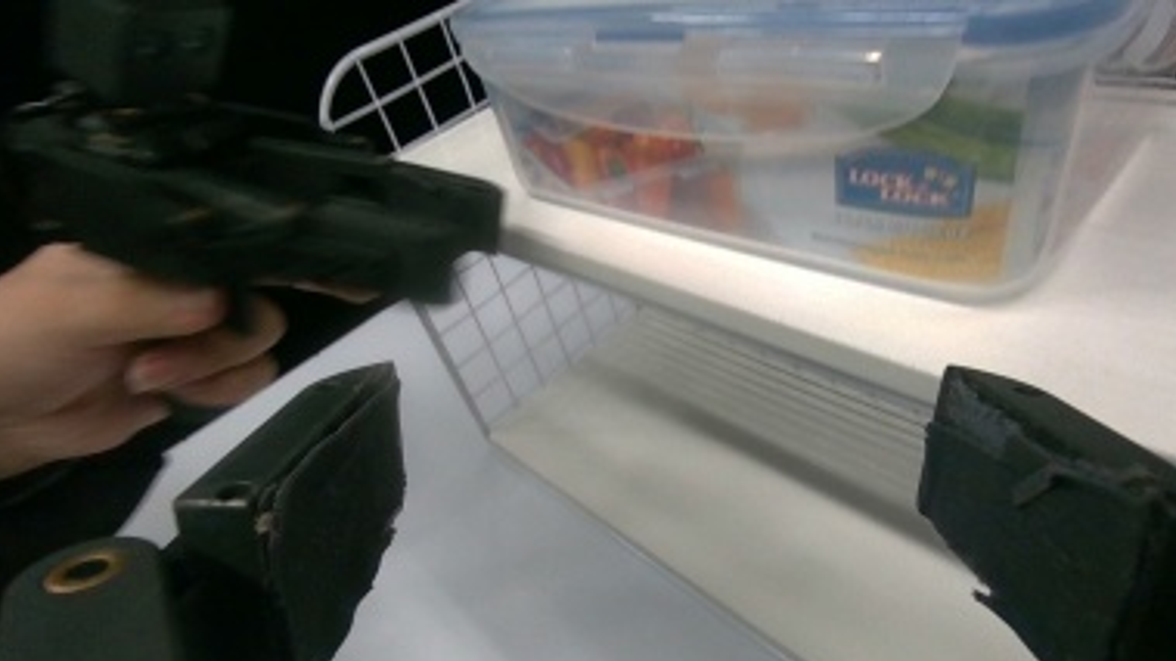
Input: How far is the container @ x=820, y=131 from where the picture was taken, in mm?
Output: About 147 millimeters.
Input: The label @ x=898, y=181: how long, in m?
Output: About 0.028 meters.
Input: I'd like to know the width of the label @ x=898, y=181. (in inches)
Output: About 0.5 inches.
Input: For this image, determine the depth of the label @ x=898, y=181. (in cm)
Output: About 14.5 centimeters.
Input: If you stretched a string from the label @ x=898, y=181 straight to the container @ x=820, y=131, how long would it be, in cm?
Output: About 2.0 centimeters.
